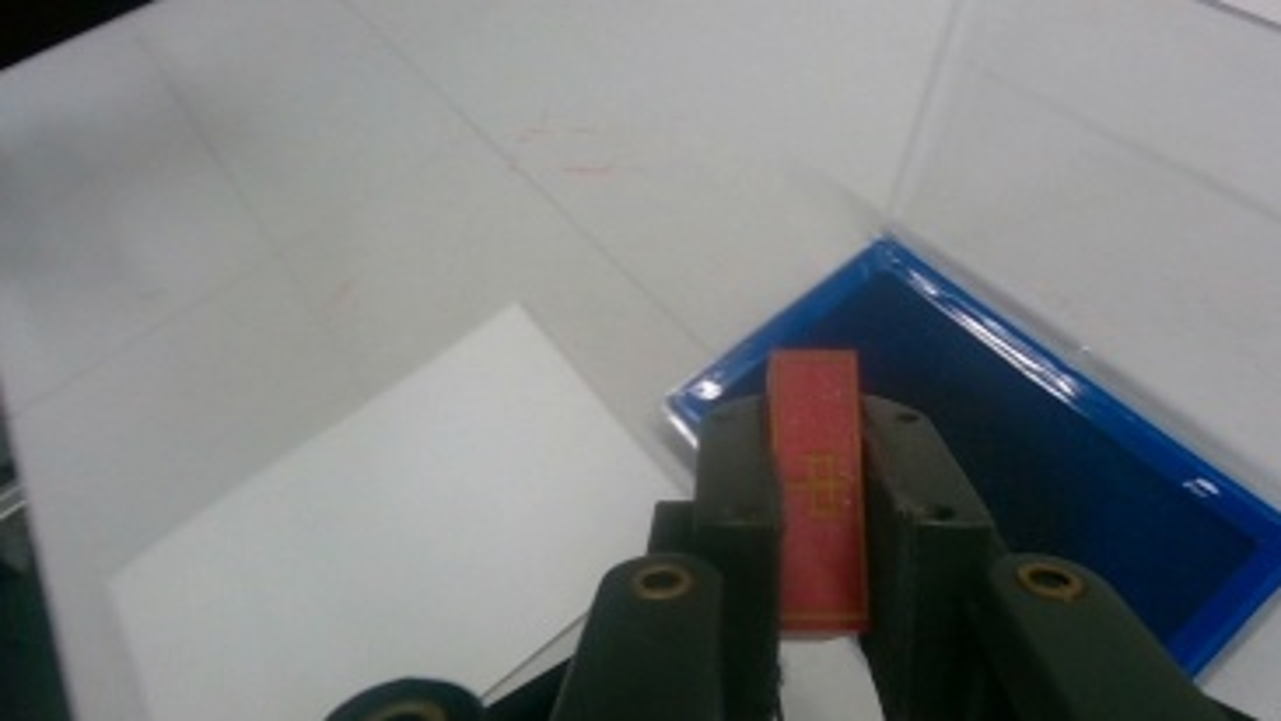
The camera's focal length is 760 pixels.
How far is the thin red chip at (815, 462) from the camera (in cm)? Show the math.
True span ≈ 3.5 cm
Endpoints: (812, 350), (822, 633)
Span in pixels = √((822 − 812)² + (633 − 350)²) = 283 px
Depth = focal length × true span ÷ span in pixels = 760 × 3.5 ÷ 283 = 9.4 cm
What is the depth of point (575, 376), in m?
0.236
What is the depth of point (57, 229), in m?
0.318
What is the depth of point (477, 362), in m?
0.245
